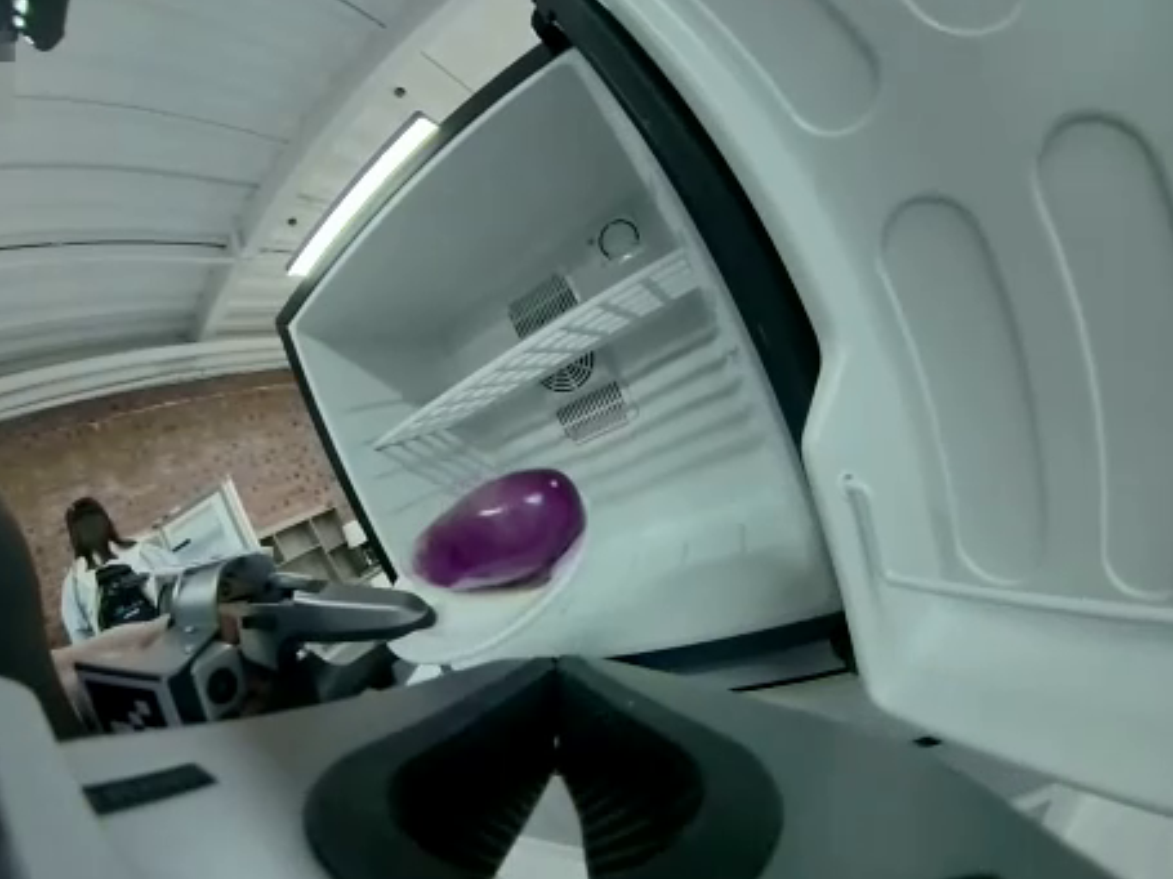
[request] Looking at the picture, what's the actual width of the eggplant at pixel (498, 527), in inches? Reply in plain English.
[reply] It's about 2.2 in across.
[request] please estimate depth for the eggplant at pixel (498, 527)
Use inches. Reply in plain English.
[reply] The eggplant at pixel (498, 527) sits about 7.1 in away.
